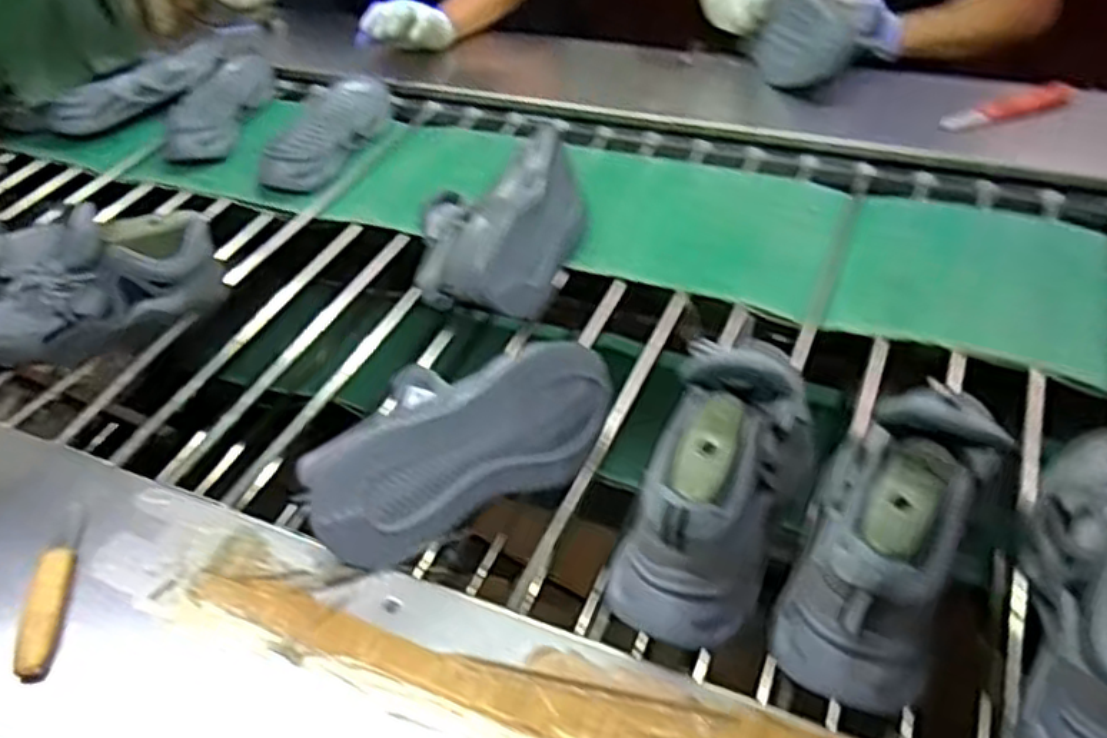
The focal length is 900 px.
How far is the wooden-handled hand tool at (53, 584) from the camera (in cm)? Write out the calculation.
Opposite edges: (72, 507), (30, 684)
True size across the view ≈ 14.2 cm
Apparent size = √((72 - 30)² + (684 - 507)²) = 182 px
Distance from the camera = focal length × true size / apparent size = 900 × 14.2 / 182 = 70.2 cm
